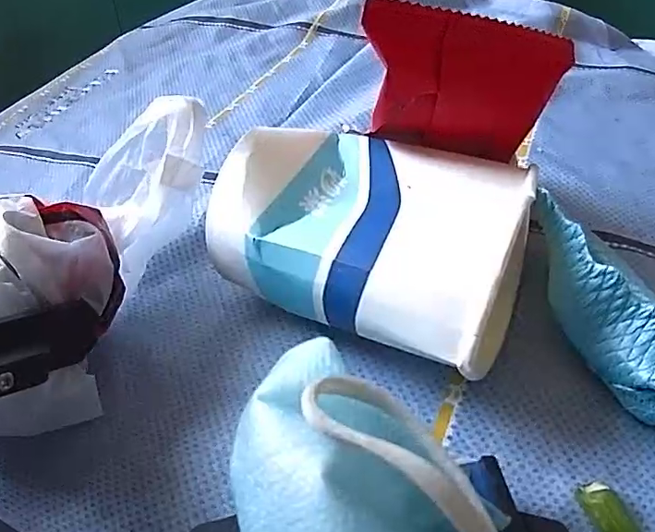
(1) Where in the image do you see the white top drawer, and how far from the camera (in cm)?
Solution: No white top drawer in this image.
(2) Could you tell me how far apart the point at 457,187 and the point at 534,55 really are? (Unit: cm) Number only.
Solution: 4.9
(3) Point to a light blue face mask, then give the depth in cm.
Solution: 345,518, 7.6 centimeters
